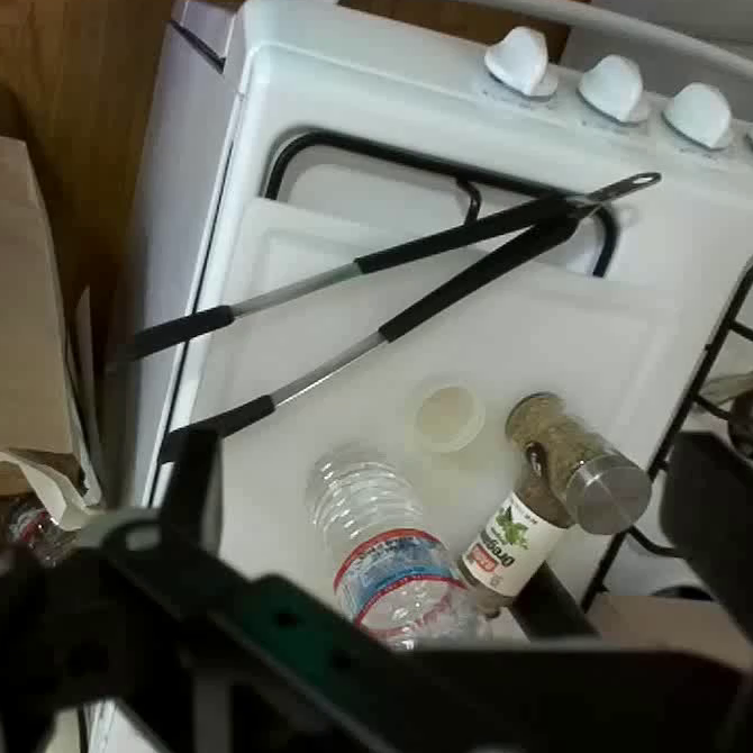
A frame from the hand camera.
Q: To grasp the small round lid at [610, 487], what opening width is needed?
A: About 44 millimeters
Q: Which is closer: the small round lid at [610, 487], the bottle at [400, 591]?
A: The bottle
